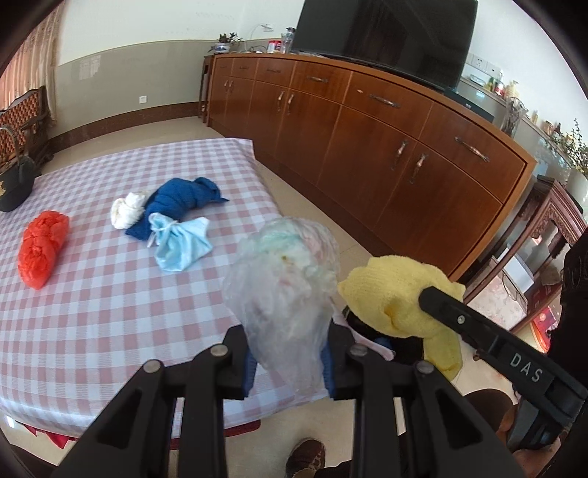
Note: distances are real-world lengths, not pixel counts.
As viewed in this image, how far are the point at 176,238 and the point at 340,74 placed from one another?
39.77 inches

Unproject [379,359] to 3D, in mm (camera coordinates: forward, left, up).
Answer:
(71, -34, -40)

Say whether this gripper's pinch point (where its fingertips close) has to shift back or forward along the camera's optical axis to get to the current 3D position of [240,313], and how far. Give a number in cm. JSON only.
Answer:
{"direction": "back", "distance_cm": 3.7}

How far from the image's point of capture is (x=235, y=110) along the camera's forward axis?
1.476 metres

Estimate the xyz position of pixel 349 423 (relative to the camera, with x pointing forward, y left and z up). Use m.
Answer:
(0.488, -0.180, -0.498)

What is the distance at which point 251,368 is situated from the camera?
79 mm

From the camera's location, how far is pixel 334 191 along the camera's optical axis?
1.061m

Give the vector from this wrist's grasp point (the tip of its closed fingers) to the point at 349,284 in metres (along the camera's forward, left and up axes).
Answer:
(0.024, -0.045, 0.011)

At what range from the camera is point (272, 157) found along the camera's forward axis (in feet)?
4.373

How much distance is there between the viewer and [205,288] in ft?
0.669

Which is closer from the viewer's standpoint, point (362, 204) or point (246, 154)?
point (246, 154)

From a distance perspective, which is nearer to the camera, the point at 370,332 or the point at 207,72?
the point at 370,332

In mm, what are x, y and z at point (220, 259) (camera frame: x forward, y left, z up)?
(232, 71, -10)

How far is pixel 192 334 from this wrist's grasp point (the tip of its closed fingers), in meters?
0.096

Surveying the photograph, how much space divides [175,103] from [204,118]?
19.89 inches

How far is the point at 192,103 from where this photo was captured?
2059 millimetres

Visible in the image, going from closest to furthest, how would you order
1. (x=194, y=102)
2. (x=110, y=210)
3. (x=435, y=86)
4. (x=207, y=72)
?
(x=110, y=210)
(x=435, y=86)
(x=207, y=72)
(x=194, y=102)

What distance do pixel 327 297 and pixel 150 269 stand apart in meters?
0.192

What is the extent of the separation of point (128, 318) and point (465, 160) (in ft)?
2.987

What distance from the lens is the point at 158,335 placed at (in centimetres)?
16.0

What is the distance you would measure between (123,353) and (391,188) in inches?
36.98

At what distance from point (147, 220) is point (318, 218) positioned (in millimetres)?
969

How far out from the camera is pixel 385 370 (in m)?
0.065

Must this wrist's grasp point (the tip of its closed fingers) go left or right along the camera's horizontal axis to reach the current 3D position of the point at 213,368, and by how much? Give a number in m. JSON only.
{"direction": "left", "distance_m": 0.025}

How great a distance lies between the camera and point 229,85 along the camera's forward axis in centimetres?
141.2

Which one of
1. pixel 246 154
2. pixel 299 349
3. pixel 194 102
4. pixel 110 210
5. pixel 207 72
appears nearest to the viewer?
pixel 299 349

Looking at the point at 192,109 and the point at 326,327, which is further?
the point at 192,109
